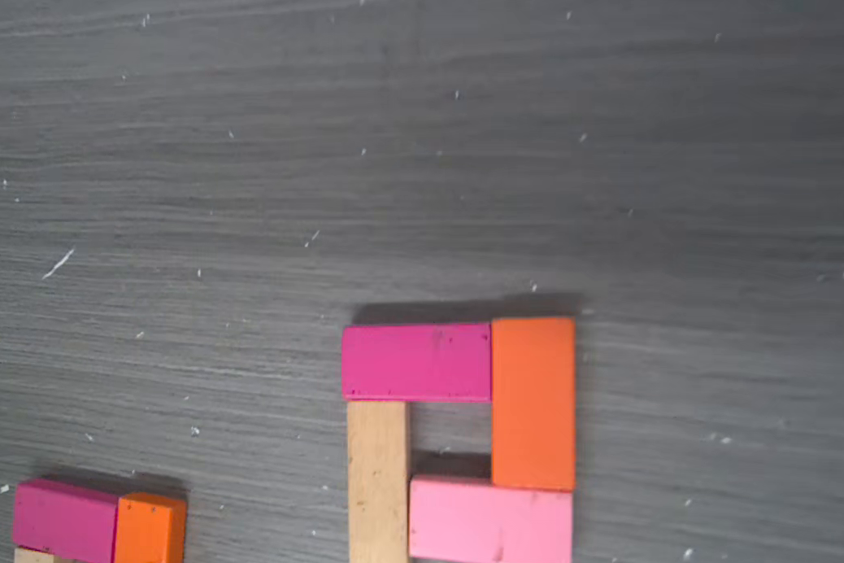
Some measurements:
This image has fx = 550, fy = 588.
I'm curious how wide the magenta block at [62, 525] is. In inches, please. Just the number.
1.3
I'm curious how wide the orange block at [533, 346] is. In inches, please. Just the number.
1.1
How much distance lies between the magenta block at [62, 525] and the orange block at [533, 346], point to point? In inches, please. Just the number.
9.0
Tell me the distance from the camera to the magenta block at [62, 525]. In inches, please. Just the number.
10.3
